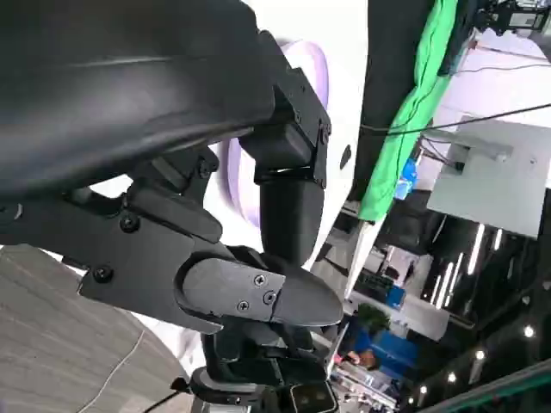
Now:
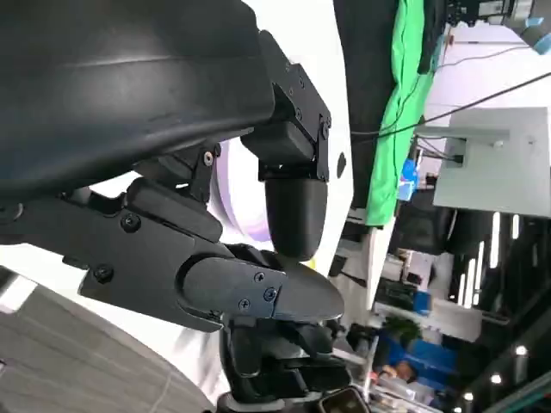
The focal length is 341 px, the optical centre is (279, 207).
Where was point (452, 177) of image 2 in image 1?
[449, 183]
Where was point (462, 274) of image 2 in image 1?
[438, 276]
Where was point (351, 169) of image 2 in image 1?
[354, 164]
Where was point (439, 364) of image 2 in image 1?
[401, 356]
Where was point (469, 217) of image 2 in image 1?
[456, 224]
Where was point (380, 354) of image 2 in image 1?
[347, 340]
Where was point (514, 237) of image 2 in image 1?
[494, 249]
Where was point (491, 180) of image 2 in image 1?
[486, 193]
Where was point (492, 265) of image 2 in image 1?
[469, 272]
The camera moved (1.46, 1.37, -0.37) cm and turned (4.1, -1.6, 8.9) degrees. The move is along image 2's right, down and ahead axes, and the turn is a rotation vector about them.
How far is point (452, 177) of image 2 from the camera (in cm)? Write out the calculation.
Match in image 1: (449, 183)
Lens distortion: small
Corrected for the turn = (449, 183) rotated by (-4.1, 1.6, -8.9) degrees = (456, 180)
Parallax in x = 456 - 452 = 4 px, too small to triangulate
Depth: about 120.8 cm
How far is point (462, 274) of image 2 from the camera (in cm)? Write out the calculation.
Match in image 1: (438, 276)
Lens distortion: small
Corrected for the turn = (438, 276) rotated by (-4.1, 1.6, -8.9) degrees = (463, 276)
Parallax in y = 276 - 274 = 2 px, too small to triangulate
Depth: about 437.7 cm
